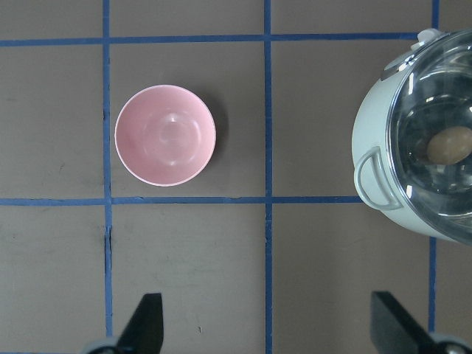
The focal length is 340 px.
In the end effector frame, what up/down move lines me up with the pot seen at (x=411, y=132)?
I'd say 8.7 centimetres up.
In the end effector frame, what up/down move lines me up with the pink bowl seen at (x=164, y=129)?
I'd say 9.2 centimetres up.
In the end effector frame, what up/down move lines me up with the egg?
I'd say 6.8 centimetres up.
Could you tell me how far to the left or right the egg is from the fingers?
Close to 26.4 centimetres right.
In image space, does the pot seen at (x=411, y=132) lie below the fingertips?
No.
